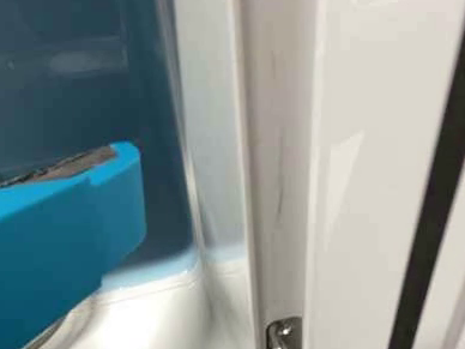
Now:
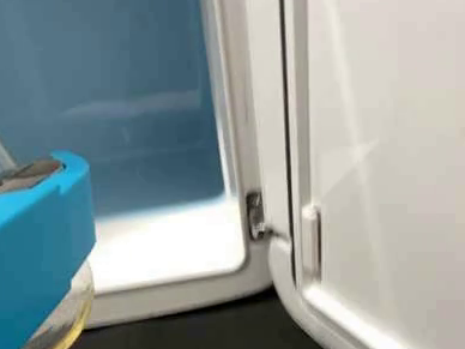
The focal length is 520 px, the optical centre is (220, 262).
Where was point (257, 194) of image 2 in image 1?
[294, 325]
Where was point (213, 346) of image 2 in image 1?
out of view
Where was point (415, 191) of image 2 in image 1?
out of view
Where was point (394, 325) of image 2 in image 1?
out of view
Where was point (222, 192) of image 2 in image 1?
[194, 243]
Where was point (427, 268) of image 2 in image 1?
out of view
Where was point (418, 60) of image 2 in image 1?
out of view
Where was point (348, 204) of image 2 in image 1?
out of view
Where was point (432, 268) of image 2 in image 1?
out of view
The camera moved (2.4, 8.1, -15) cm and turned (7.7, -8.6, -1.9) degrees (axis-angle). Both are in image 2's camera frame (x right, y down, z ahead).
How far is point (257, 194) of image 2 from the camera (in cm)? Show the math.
Match in image 1: (294, 325)
Lens distortion: small
Corrected for the turn = (294, 325) rotated by (-7.7, 8.6, 1.9) degrees = (376, 405)
Disparity in y = 405 - 194 = 211 px
Pixels from centre = 405 - 262 = 143 px
Depth = (focal length × move down - pixels from centre × move ahead) / disparity = (520 × 8.1 - 143 × (-15)) / 211 = (4212 - (-2145)) / 211 = 6357 / 211 = 30.1 cm
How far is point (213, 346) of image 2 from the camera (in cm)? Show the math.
Match in image 1: out of view, so can't triangulate
Estimated depth ≈ 32.1 cm
